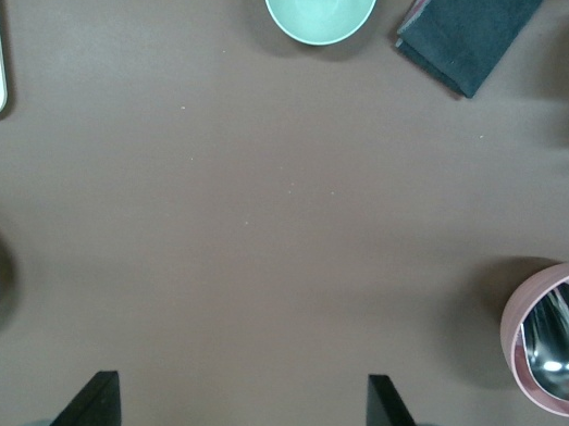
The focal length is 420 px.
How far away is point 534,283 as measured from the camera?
0.505 m

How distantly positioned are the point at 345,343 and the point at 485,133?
329mm

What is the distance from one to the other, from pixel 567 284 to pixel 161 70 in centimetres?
55.7

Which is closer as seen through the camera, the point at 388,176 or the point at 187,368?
the point at 388,176

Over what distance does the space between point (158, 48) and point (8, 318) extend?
43.0 centimetres

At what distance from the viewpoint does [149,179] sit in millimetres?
535

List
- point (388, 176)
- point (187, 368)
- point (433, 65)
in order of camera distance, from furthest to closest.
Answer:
point (187, 368) → point (388, 176) → point (433, 65)

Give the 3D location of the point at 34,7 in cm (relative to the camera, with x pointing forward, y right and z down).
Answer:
(49.4, -29.4, -24.2)

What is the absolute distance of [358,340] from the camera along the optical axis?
0.581 m

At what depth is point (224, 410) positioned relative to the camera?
1.988 feet

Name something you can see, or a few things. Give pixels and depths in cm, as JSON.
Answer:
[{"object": "metal scoop", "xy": [566, 349], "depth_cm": 51.0}]

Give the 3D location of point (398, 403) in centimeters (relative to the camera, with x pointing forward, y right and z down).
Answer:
(12.5, 3.4, 5.8)

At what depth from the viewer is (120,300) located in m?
0.571

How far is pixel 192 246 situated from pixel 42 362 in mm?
291

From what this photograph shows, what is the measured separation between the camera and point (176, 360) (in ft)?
1.934

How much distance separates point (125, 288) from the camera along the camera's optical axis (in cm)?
56.7

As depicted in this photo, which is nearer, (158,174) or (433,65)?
(433,65)

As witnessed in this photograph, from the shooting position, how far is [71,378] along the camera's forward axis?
59.8 centimetres
